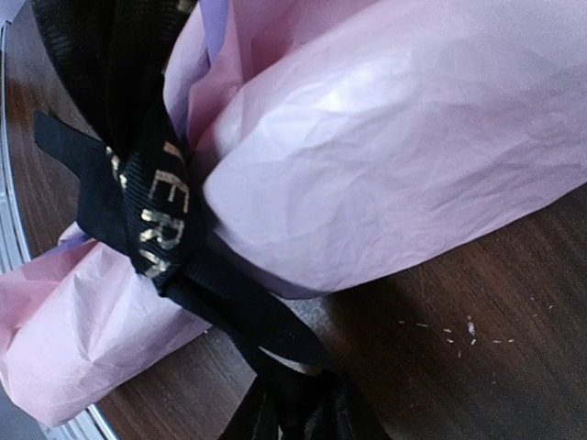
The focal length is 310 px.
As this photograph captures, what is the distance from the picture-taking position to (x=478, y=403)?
0.09 meters

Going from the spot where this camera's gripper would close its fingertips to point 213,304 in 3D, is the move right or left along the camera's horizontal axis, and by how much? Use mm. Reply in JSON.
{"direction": "left", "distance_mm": 21}

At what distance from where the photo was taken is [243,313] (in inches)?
2.78

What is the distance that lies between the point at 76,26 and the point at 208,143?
3.8cm

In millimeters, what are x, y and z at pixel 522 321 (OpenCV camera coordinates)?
(80, 37, 87)

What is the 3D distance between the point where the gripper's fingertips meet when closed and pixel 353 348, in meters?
0.02

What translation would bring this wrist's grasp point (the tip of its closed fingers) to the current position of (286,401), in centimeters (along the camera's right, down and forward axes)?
(-0.5, 0.0, -1.0)

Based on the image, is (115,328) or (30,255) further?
(30,255)

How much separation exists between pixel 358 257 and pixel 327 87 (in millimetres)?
41

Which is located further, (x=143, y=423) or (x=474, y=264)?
(x=143, y=423)

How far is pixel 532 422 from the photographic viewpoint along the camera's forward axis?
0.08 meters

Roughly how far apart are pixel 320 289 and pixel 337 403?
33 mm

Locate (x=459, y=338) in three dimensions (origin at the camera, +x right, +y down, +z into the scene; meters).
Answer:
(0.057, 0.042, 0.094)

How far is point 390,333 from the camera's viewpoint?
0.334 feet

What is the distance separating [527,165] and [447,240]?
1.14 inches

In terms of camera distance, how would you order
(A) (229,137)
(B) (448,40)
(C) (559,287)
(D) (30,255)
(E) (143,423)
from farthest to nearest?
(D) (30,255), (E) (143,423), (C) (559,287), (A) (229,137), (B) (448,40)

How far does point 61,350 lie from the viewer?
0.08 meters

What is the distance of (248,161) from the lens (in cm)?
5.7

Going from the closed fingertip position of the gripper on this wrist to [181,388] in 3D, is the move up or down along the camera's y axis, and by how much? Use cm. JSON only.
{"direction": "down", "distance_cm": 2.7}

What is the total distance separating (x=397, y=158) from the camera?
0.05 m

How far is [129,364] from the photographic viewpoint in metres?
0.08

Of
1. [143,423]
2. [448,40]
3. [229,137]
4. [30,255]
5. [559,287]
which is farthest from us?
[30,255]

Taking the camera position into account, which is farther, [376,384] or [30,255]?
[30,255]

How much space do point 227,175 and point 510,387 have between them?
0.394ft

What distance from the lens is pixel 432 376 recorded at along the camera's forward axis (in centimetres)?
9.5

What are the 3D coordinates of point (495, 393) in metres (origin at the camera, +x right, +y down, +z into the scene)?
(0.074, 0.065, 0.087)

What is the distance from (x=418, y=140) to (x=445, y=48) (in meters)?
0.02
